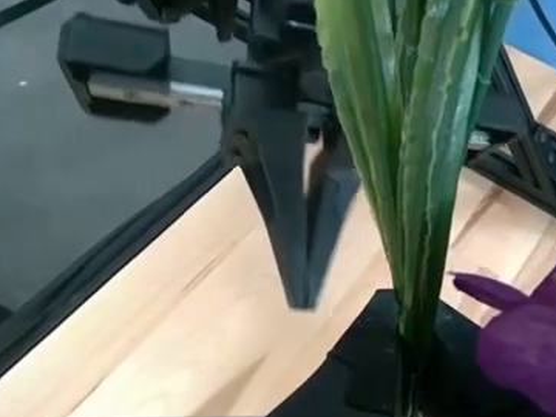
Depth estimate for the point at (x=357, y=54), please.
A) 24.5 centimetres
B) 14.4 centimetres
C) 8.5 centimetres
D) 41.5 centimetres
C
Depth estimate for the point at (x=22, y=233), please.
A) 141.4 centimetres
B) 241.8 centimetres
A
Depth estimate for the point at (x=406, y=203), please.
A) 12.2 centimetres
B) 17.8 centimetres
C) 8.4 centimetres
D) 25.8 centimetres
C
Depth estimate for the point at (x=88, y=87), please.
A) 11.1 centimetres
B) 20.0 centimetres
B
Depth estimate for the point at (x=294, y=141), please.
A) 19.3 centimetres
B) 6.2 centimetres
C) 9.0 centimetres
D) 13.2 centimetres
A
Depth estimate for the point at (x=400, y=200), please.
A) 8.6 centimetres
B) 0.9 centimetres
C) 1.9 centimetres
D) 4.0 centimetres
A
